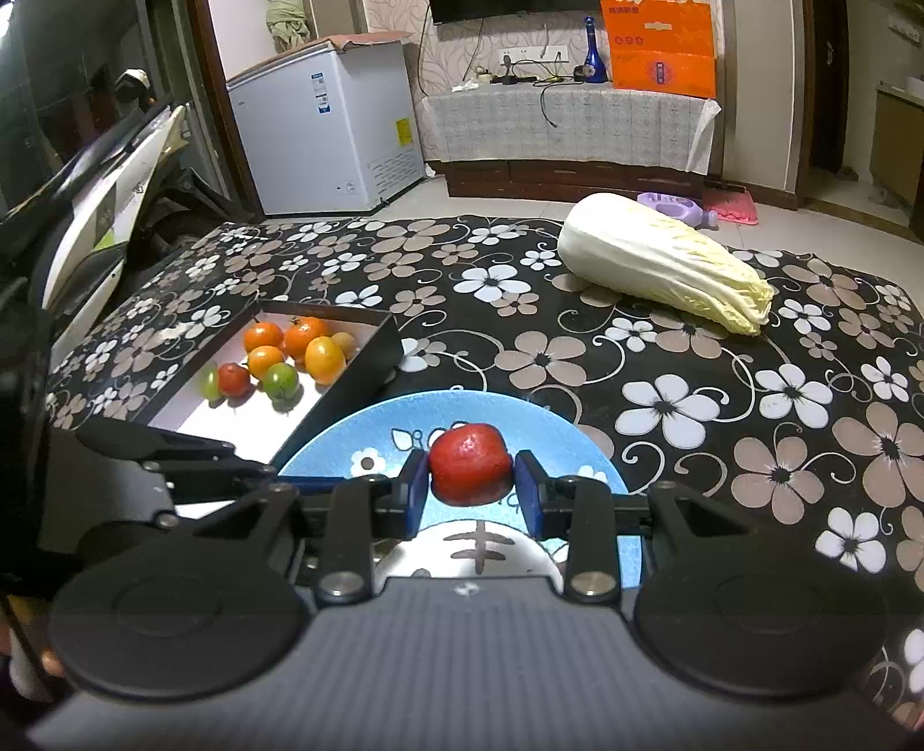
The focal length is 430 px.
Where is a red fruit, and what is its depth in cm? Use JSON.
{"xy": [469, 460], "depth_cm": 13.7}
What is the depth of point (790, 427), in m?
0.238
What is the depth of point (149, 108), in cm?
92.9
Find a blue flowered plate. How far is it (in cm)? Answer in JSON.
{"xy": [370, 442], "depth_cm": 26.5}
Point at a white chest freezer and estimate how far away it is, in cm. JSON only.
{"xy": [325, 113], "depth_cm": 163.5}
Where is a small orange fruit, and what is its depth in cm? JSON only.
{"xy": [261, 358], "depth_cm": 33.5}
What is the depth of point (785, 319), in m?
0.325
